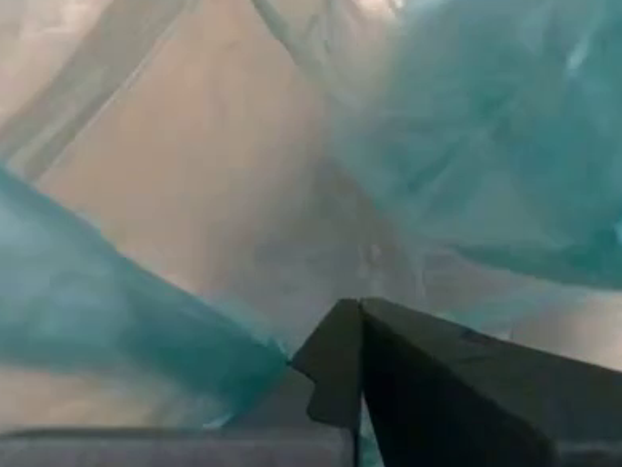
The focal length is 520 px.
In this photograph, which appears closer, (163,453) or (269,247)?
(163,453)

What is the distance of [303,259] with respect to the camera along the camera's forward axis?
16.2 cm

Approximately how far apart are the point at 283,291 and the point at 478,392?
112 millimetres

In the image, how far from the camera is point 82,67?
0.153 metres

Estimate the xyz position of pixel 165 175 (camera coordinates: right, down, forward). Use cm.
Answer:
(-4.5, -1.8, 15.9)

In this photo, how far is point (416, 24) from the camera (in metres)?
0.155

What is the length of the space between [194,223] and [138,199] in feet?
0.061

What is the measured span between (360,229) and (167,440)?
12.7 centimetres

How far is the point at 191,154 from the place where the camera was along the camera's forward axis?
0.523 feet

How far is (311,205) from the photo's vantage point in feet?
0.529

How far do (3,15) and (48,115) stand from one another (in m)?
0.034

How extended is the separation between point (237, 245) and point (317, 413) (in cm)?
10.8

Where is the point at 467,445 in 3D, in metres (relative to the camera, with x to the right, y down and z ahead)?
(0.017, 0.024, 0.058)

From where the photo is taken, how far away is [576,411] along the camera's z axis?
0.158ft

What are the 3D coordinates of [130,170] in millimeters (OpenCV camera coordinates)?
(-56, -19, 158)

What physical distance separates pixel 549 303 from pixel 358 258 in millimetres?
71

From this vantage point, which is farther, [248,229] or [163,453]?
[248,229]

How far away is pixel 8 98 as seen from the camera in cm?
15.0

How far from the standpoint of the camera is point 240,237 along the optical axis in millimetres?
162

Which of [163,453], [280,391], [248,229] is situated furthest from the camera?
[248,229]

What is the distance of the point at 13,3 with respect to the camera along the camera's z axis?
153mm

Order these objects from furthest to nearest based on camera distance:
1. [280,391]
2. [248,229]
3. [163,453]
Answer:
[248,229], [280,391], [163,453]
